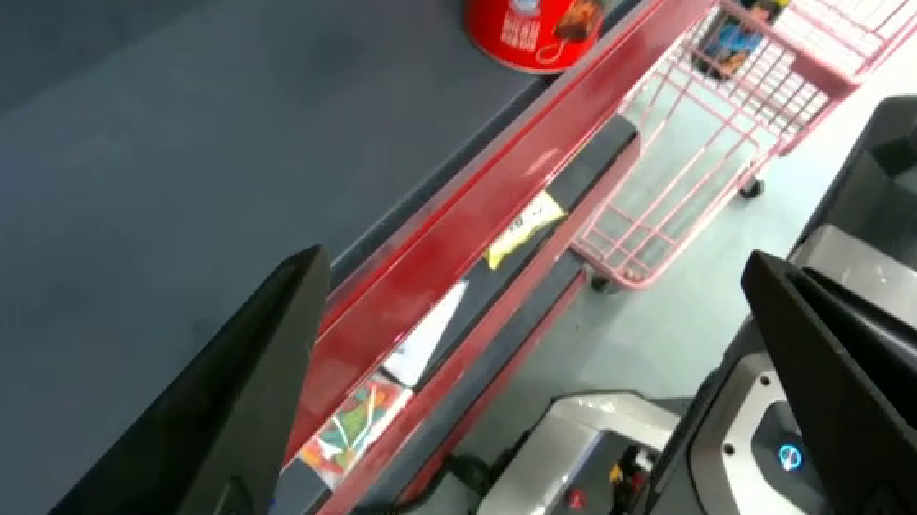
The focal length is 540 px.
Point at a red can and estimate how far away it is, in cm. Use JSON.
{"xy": [530, 25], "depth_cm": 23.1}
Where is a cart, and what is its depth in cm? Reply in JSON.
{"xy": [670, 205], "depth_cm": 134.1}
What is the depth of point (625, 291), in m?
1.172
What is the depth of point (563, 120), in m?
0.260
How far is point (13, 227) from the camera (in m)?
0.186
